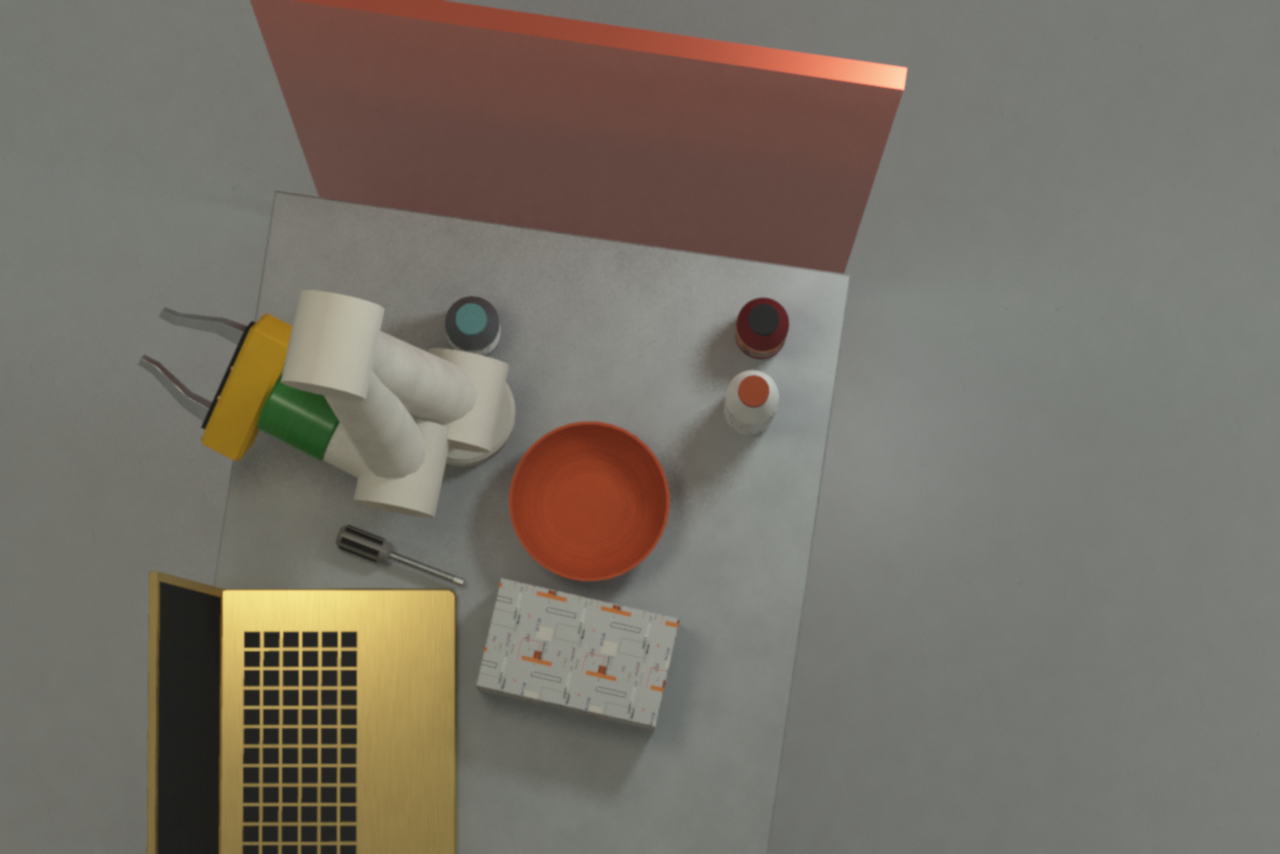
Q1. Which lies at a shorter distance from the camera: the screwdriver at pixel (x=383, y=551) or the spot at pixel (x=1091, y=81)?
A1. screwdriver at pixel (x=383, y=551)

Q2. How far back from the lens is the bottle at pixel (x=761, y=328)? [feet]
A2. 16.6

Q3. How far apart, point to point, are the screwdriver at pixel (x=383, y=551) and the bottle at pixel (x=761, y=328)? [feet]
A3. 1.4

Q4. Distance of the spot at pixel (x=240, y=310) from the lens? [feet]
A4. 20.0

Q5. i need the depth for the spot at pixel (x=394, y=357)
[feet]
A5. 15.9

Q6. Which is nearer to us in this shot, the spot at pixel (x=611, y=748) or the spot at pixel (x=1034, y=371)?
A6. spot at pixel (x=611, y=748)

Q7. I need to know which of the spot at pixel (x=446, y=634) and the spot at pixel (x=202, y=391) is farther from the camera.
A7. spot at pixel (x=202, y=391)

